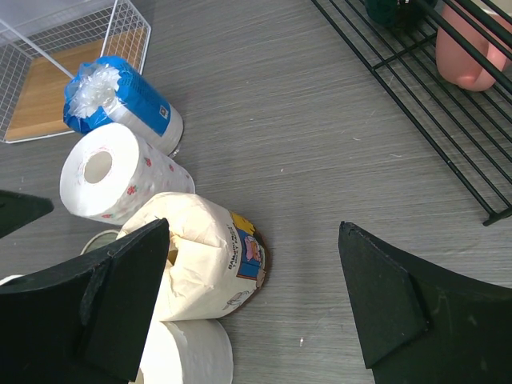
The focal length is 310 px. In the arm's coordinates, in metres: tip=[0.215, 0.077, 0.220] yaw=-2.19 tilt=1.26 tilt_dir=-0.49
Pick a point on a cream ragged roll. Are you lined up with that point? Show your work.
Cream ragged roll: at (218, 260)
Spot straight below the gripper: (324, 273)
Gap right in the picture ≈ -0.068 m
Gap up in the picture ≈ 0.001 m
Picture right, in the arm's axes = (cos(yaw), sin(yaw)) = (cos(-2.19), sin(-2.19)) = (-0.580, -0.814)
Picture up, in the arm's axes = (-sin(yaw), cos(yaw)) = (0.814, -0.580)
Move = gap right × picture right + gap up × picture up = -0.068 × (-0.580, -0.814) + 0.001 × (0.814, -0.580) = (0.040, 0.055) m
New position = tip + move = (0.215, 0.077) + (0.040, 0.055) = (0.255, 0.132) m
Length of the move = √(0.040² + 0.055²) = 0.068 m
Lined up (within 0.02 m)? 0.068 ≥ 0.02, so no
